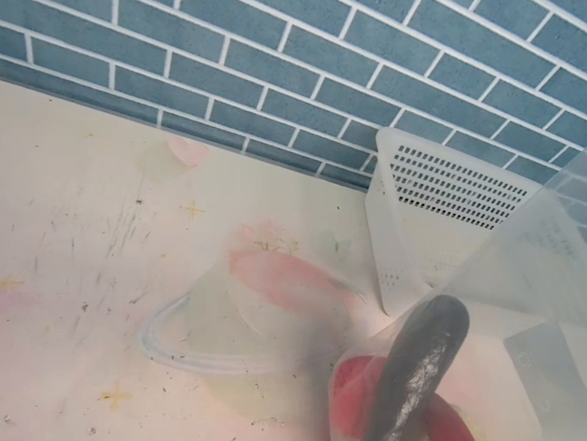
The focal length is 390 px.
what is distance of pixel x=31, y=290 to the camera
=> Close to 35.6 centimetres.
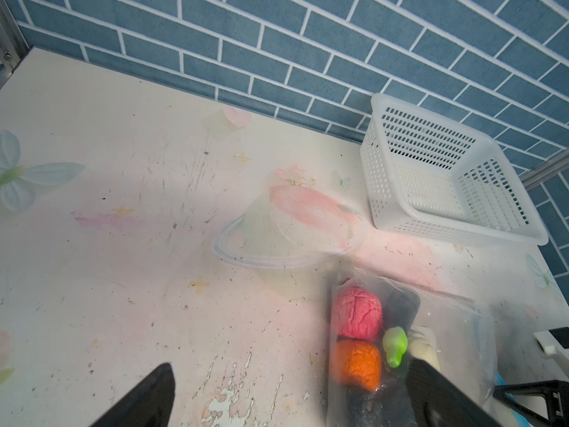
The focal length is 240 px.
what is distance of pixel x=544, y=238 to the camera
=> Close to 42.6 centimetres.
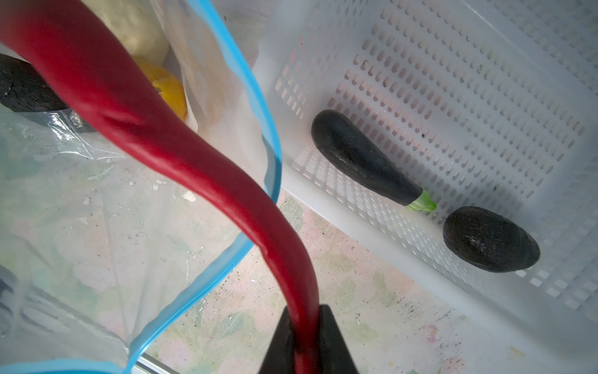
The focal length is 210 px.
what is distance of pixel x=454, y=345 to the camera
=> Close to 29.1 centimetres.
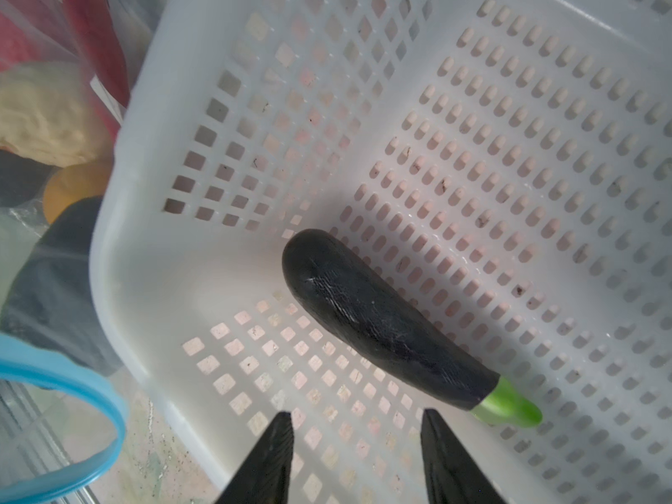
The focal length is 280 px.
what is distance of pixel x=163, y=407 to the camera
=> Close to 11.2 centimetres.
